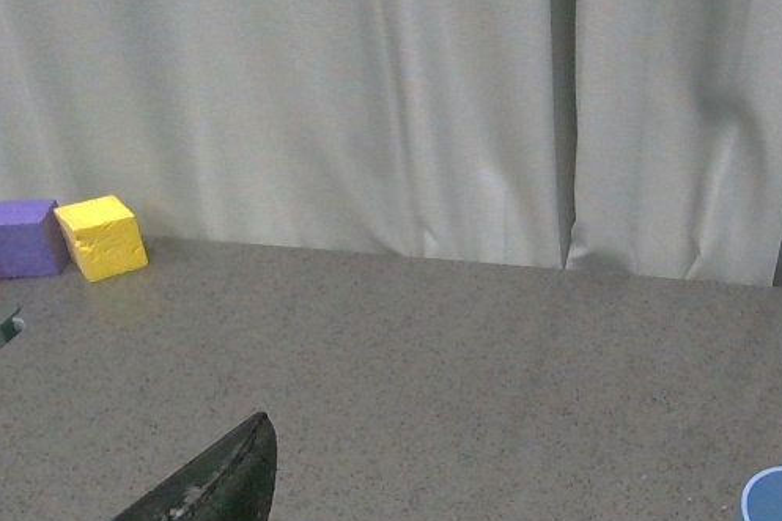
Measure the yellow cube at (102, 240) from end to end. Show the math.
Real size ≈ 8.3 cm
Opposite edges: (90, 200), (113, 275)
Size in the image = √((113 − 90)² + (275 − 200)²) = 78 px
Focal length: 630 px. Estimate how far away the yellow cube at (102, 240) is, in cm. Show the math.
Distance from the camera = focal length × real size ÷ size in the image = 630 × 8.3 ÷ 78 = 67.0 cm
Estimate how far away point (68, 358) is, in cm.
53.6
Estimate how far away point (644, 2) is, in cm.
55.1
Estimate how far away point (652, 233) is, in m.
0.68
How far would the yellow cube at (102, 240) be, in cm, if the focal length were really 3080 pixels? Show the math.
Distance from the camera = focal length × real size ÷ size in the image = 3080 × 8.3 ÷ 78 = 327.7 cm
